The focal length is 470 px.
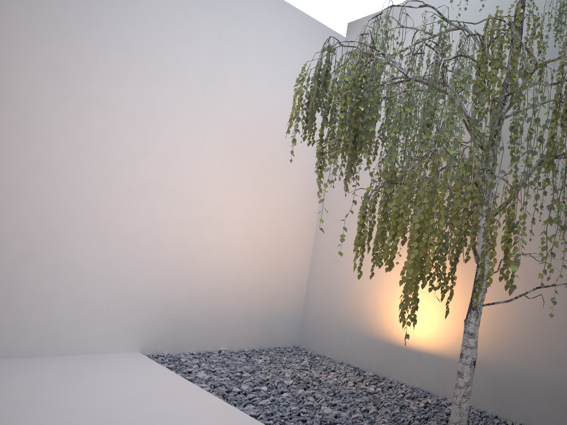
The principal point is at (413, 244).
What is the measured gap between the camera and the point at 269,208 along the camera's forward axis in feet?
14.3

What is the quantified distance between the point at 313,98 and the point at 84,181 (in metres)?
2.05

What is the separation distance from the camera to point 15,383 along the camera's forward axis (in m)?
2.57

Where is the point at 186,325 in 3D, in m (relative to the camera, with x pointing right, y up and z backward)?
(-1.87, -0.68, -3.85)

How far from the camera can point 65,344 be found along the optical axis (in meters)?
3.23

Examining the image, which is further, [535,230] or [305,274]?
[305,274]

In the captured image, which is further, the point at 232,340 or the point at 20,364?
the point at 232,340

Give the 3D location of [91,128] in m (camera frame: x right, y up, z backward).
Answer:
(-2.27, 0.81, -3.25)

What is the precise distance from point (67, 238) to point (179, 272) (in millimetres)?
803

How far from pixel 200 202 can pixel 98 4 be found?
4.99ft

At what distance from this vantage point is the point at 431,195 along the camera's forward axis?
1.76m

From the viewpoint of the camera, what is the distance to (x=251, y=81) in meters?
4.12

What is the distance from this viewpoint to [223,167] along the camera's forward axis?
13.1ft

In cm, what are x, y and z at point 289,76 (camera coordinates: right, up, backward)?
(-121, 158, -441)

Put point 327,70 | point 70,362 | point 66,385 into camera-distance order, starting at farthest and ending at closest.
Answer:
point 70,362, point 66,385, point 327,70

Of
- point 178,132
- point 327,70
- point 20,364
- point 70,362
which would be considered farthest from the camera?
point 178,132

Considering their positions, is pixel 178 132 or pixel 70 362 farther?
pixel 178 132

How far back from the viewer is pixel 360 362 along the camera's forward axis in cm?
410

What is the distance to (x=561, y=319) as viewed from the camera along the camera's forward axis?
3.00 metres

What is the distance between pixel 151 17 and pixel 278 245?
209 centimetres

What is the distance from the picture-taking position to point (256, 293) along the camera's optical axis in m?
4.32

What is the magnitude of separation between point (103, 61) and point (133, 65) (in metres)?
0.19

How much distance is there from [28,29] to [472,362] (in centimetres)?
351
